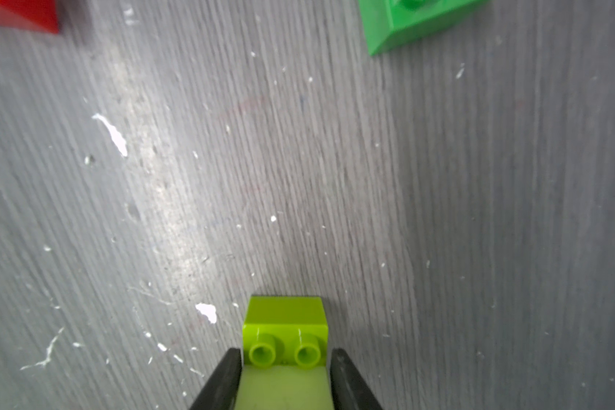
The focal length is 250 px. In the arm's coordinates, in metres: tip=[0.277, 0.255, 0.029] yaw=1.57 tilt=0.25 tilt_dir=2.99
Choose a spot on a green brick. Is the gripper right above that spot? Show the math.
Green brick: pixel (284, 330)
Spot straight below the gripper: (297, 359)
Offset right in the picture: about -0.005 m
Offset up in the picture: about 0.017 m
Picture right, in the arm's axes = (cos(yaw), sin(yaw)) = (cos(1.57), sin(1.57)) = (0.001, 1.000)
Picture up, in the arm's axes = (-sin(yaw), cos(yaw)) = (-1.000, 0.001)
Move = offset right * picture right + offset up * picture up = -0.005 * (0.001, 1.000) + 0.017 * (-1.000, 0.001) = (-0.017, -0.005) m
New position = tip + move = (0.277, 0.255) + (-0.017, -0.005) = (0.260, 0.250) m
Distance to move = sqrt((-0.017)^2 + (-0.005)^2) = 0.018 m
Lined up (within 0.02 m)? 0.018 < 0.02, so yes
